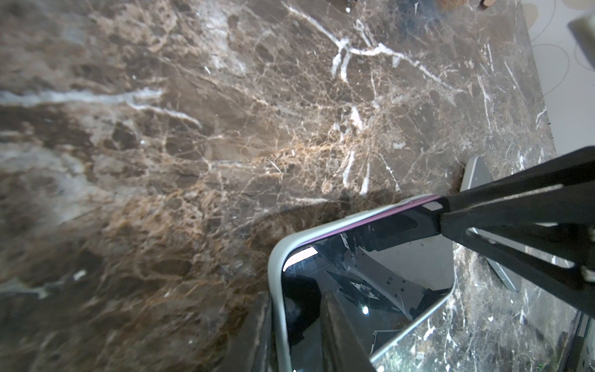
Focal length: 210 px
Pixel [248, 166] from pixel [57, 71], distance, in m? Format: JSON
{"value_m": 0.073}
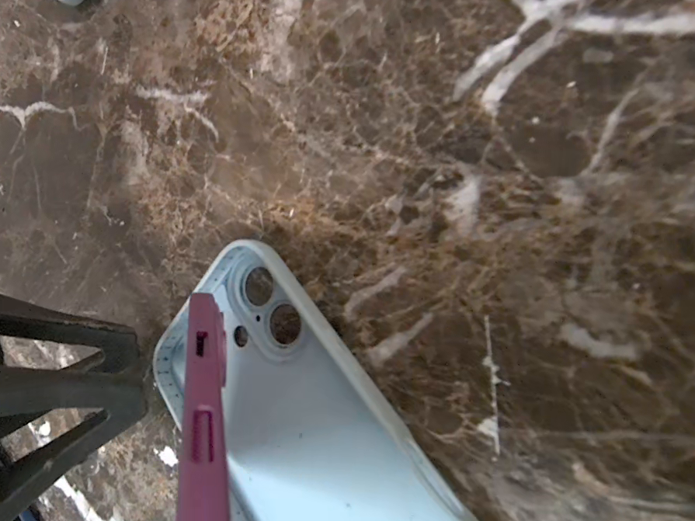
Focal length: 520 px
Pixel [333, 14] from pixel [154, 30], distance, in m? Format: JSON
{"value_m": 0.093}
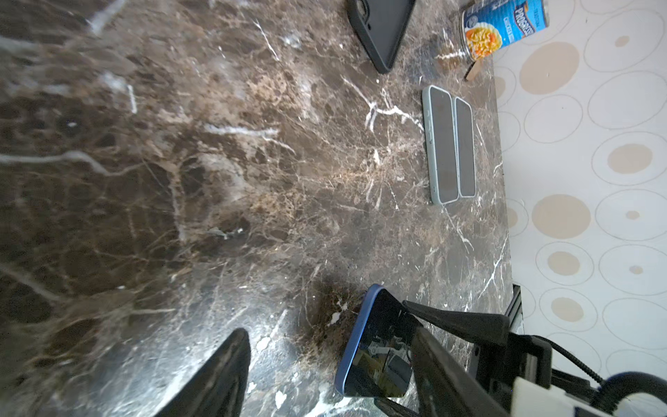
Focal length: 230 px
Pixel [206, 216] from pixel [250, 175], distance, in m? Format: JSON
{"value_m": 0.036}
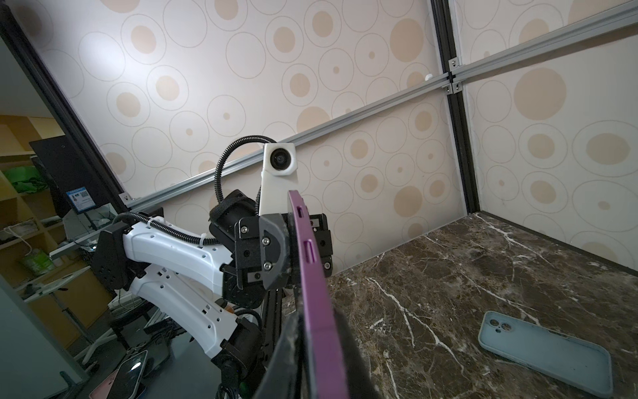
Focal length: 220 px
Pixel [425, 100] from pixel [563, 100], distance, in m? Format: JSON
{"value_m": 0.311}
